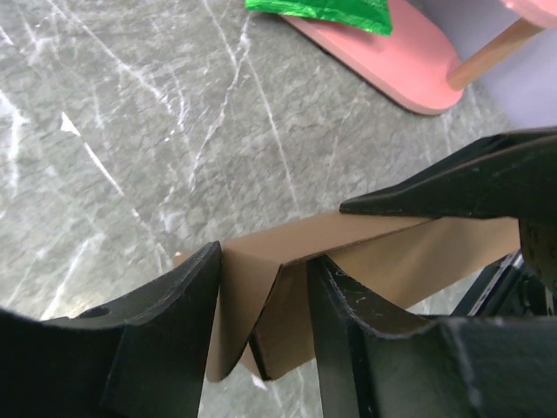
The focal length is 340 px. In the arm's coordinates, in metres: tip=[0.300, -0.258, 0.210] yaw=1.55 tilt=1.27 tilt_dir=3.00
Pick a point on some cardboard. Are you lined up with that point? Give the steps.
Cardboard: at (405, 259)
Going straight down, the gripper lands at: (263, 251)
Error right in the image ≈ 0.084 m
Error up in the image ≈ 0.006 m, ignoring height (the point only appears below the landing spot because of the viewpoint)
Image right, in the arm's axes = (cos(yaw), sin(yaw)) = (cos(1.55), sin(1.55)) = (0.021, 1.000)
Image up, in the arm's axes = (-sin(yaw), cos(yaw)) = (-1.000, 0.021)
Move = error right × image right + error up × image up = 0.084 × (0.021, 1.000) + 0.006 × (-1.000, 0.021) = (-0.004, 0.084) m
New position = tip + move = (0.300, -0.258) + (-0.004, 0.084) = (0.296, -0.174) m
Length of the move = √((-0.004)² + 0.084²) = 0.084 m
Lined up (within 0.02 m)? 0.084 ≥ 0.02, so no
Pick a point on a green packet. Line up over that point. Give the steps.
Green packet: at (368, 15)
Going straight down, the gripper lands at: (263, 251)
Error right in the image ≈ 0.160 m
Error up in the image ≈ 0.335 m
Image right, in the arm's axes = (cos(yaw), sin(yaw)) = (cos(1.55), sin(1.55)) = (0.021, 1.000)
Image up, in the arm's axes = (-sin(yaw), cos(yaw)) = (-1.000, 0.021)
Move = error right × image right + error up × image up = 0.160 × (0.021, 1.000) + 0.335 × (-1.000, 0.021) = (-0.332, 0.167) m
New position = tip + move = (0.300, -0.258) + (-0.332, 0.167) = (-0.032, -0.091) m
Length of the move = √((-0.332)² + 0.167²) = 0.372 m
Lined up to begin with (within 0.02 m)? 0.372 ≥ 0.02, so no
